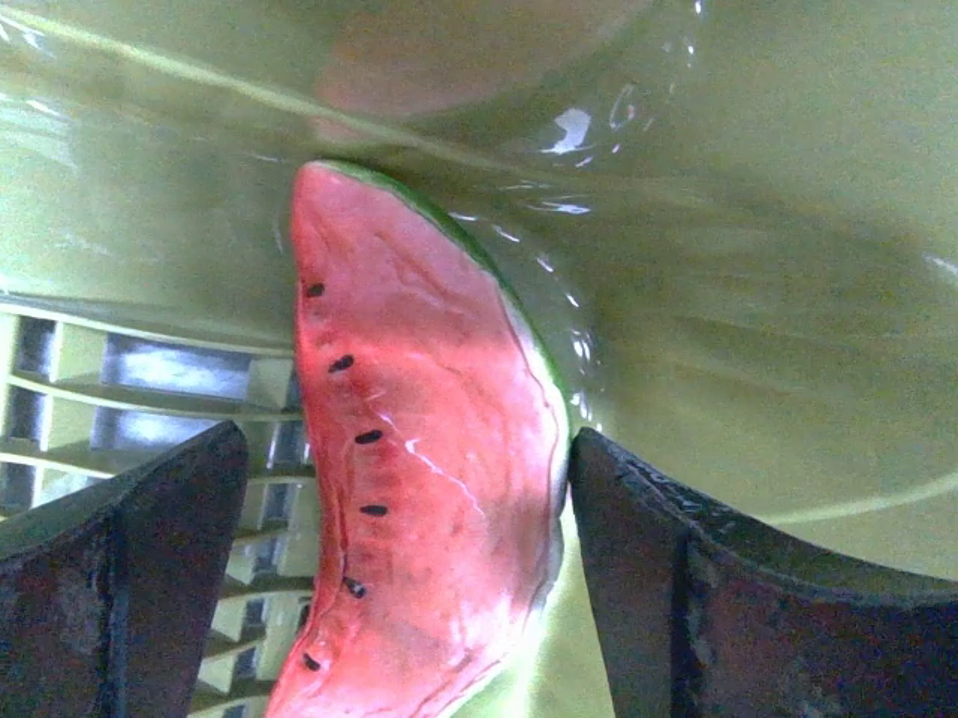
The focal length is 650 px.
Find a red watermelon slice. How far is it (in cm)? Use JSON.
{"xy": [433, 397], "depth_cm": 13.0}
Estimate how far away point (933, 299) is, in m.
0.097
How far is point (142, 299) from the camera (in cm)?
14.2
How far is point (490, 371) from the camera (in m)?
0.129
